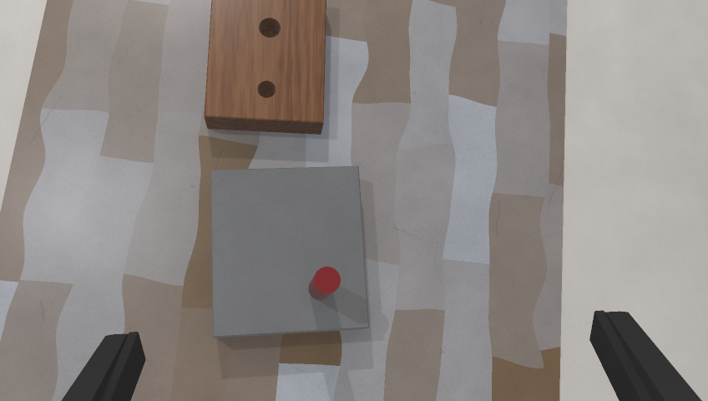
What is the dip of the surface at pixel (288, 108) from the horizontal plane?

Approx. 0°.

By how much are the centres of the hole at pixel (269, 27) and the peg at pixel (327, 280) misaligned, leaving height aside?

Approx. 122 millimetres.

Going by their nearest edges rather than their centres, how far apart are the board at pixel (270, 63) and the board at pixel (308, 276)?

Approx. 21 millimetres.

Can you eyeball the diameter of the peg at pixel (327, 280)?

Approx. 10 millimetres.

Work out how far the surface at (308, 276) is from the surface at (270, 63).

Approx. 99 millimetres.

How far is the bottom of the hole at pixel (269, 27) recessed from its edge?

Approx. 13 millimetres.

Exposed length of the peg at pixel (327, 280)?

Approx. 36 millimetres.

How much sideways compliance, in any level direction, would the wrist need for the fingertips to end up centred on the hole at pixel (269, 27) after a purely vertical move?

Approx. 143 millimetres.

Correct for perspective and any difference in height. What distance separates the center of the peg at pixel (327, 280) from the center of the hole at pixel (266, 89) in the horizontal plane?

Approx. 93 millimetres.

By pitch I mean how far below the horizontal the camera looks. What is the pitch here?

Approx. 76°.

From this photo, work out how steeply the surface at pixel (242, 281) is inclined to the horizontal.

Approx. 0°.

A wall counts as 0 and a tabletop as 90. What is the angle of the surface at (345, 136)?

Approx. 90°.

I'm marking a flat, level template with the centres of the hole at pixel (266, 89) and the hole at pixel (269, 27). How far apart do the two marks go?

Approx. 30 millimetres.

